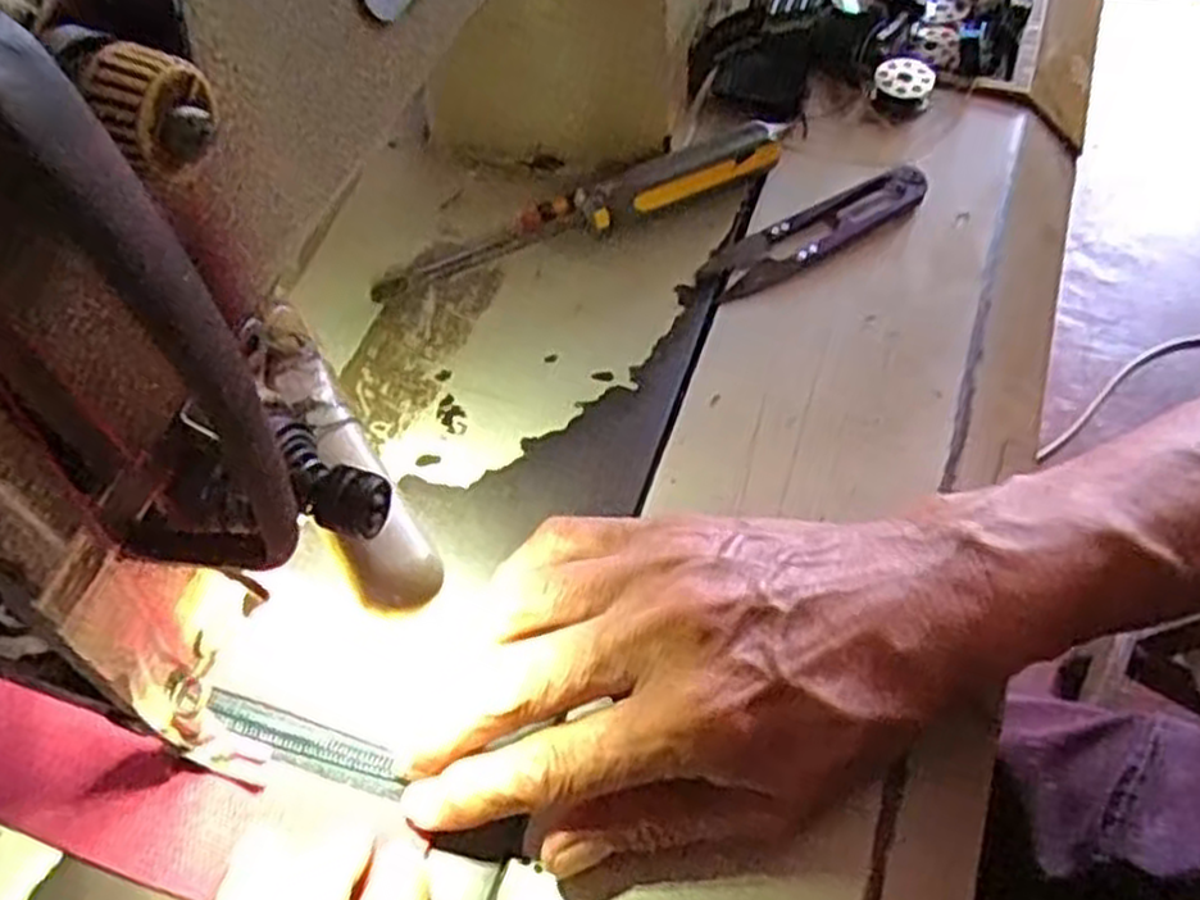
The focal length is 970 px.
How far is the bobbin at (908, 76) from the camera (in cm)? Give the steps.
Edges: (872, 78), (936, 78)
True size across the line of sight ≈ 2.7 cm
Size in the image = 936 − 872 = 64 px
Distance from the camera = focal length × true size / size in the image = 970 × 2.7 / 64 = 40.9 cm
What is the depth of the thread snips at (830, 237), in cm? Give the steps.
Edges: (697, 280), (922, 172)
True size across the line of sight ≈ 9.8 cm
Size in the image = √((922 − 697)² + (280 − 172)²) = 250 px
Distance from the camera = focal length × true size / size in the image = 970 × 9.8 / 250 = 38.0 cm
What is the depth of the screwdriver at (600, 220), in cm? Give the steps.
Edges: (372, 298), (785, 135)
True size across the line of sight ≈ 17.6 cm
Size in the image = √((785 − 372)² + (298 − 135)²) = 444 px
Distance from the camera = focal length × true size / size in the image = 970 × 17.6 / 444 = 38.5 cm
